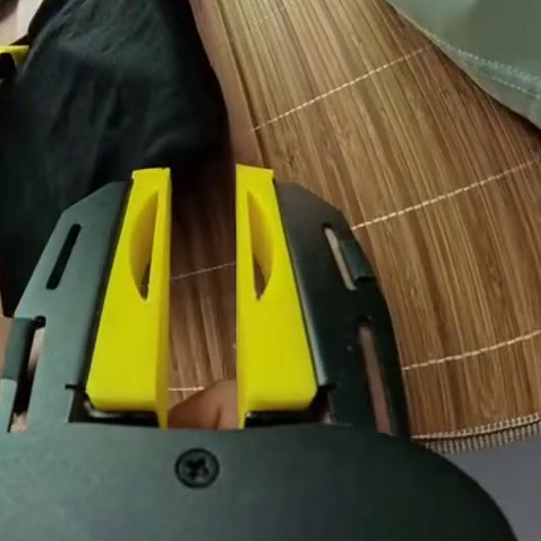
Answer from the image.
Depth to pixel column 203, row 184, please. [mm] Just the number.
199
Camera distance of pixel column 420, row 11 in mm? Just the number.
110
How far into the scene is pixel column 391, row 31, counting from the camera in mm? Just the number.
149
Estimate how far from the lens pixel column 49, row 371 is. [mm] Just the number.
62
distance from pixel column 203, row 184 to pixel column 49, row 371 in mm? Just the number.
154
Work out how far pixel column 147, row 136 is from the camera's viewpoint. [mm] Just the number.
180
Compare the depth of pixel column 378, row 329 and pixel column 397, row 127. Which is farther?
pixel column 397, row 127
